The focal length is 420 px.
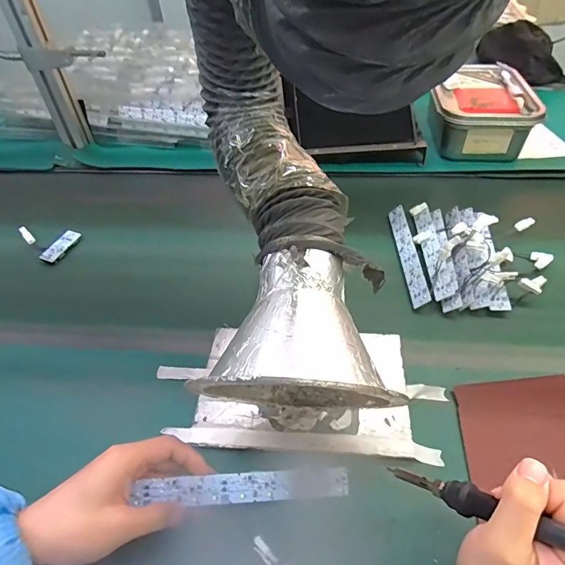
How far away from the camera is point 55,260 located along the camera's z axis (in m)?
0.619

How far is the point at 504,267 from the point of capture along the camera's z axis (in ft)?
1.834

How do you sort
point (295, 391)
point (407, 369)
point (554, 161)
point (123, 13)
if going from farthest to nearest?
point (123, 13) → point (554, 161) → point (407, 369) → point (295, 391)

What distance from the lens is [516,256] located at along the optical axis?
0.575 metres

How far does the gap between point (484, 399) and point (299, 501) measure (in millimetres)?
217

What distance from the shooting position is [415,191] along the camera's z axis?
2.273 feet

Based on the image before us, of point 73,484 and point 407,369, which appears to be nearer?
point 73,484

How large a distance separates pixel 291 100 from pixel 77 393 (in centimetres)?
52.6

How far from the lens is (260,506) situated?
0.366 m

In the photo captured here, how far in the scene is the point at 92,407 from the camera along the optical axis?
51.8 cm

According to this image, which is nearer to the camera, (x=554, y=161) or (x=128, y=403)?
(x=128, y=403)

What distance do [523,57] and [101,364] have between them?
3.602 ft

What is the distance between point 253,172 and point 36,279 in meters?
0.421

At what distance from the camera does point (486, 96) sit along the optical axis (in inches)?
28.91

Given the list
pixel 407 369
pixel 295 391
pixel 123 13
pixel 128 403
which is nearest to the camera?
pixel 295 391

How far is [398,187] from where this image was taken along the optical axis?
69.9 centimetres

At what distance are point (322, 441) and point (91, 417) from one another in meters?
0.295

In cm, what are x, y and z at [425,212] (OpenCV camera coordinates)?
(21.9, -10.8, 63.7)

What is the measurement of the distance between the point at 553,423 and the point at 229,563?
333mm

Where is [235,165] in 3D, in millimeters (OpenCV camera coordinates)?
(-46, -112, 400)

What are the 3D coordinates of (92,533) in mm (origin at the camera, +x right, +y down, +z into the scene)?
(-137, 182, 300)

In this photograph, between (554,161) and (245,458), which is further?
(554,161)

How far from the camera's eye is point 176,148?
2.678 ft
